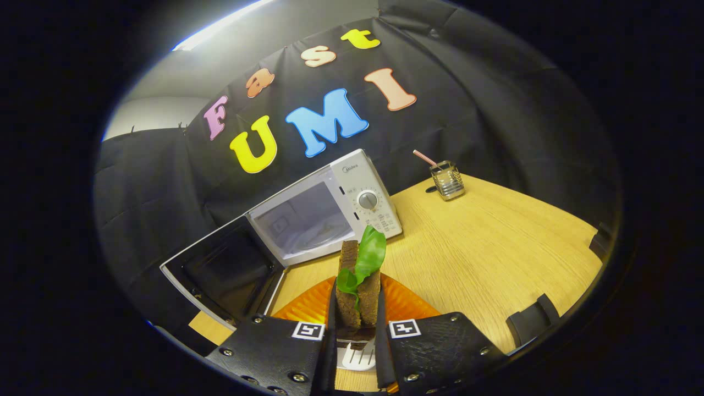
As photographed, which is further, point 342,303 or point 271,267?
point 271,267

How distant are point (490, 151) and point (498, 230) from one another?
22.09 inches

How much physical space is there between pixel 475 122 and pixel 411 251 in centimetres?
68.2

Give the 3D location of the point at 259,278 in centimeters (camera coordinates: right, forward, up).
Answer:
(-26.8, 40.3, -23.1)

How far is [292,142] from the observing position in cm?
79.8

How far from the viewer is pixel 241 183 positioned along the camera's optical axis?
892 millimetres

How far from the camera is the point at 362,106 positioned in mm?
710

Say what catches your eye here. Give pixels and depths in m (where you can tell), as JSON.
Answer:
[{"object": "green lettuce leaf", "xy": [367, 257], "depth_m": 0.121}, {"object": "white microwave", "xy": [352, 203], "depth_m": 0.394}, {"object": "wooden table", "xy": [495, 247], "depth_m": 0.218}, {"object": "metal mesh holder", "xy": [447, 180]}, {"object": "orange plate", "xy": [406, 302], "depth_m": 0.090}]

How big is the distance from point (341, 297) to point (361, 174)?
0.301 m

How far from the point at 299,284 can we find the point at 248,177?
78.2 cm

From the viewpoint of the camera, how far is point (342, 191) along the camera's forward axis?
41.9 centimetres

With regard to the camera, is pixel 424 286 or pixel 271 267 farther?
pixel 271 267

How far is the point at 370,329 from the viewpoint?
0.085 metres

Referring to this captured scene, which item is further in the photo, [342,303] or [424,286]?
[424,286]

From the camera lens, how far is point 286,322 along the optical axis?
0.200ft

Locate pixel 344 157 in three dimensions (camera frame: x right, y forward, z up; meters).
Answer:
(-0.028, 0.375, 0.117)

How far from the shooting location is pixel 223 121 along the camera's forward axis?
0.800m

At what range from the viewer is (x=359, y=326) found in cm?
8.6
